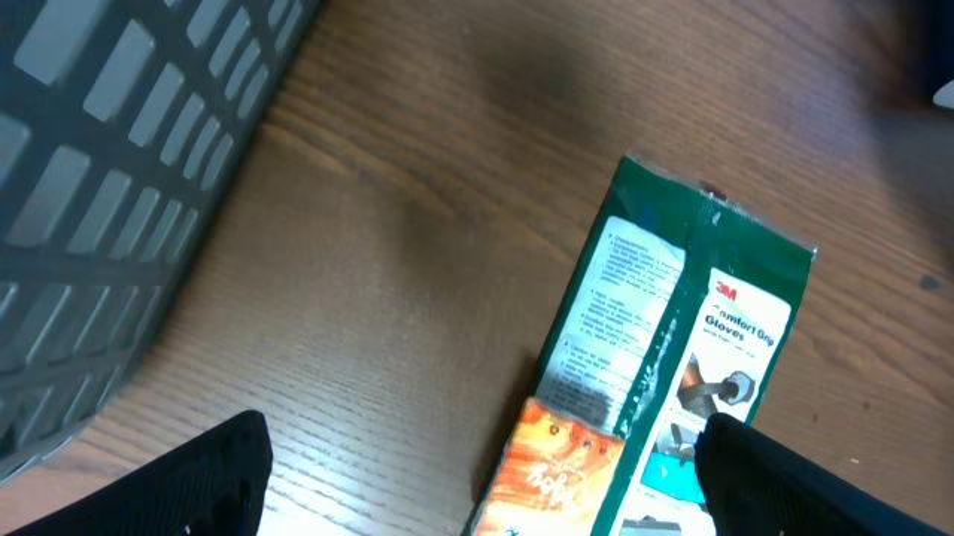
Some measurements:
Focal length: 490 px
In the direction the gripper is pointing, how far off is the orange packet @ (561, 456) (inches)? 3.9 inches
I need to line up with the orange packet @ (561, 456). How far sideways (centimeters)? 4.0 centimeters to the right
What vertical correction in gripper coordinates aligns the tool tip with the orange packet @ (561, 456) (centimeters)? 11.2 centimeters down
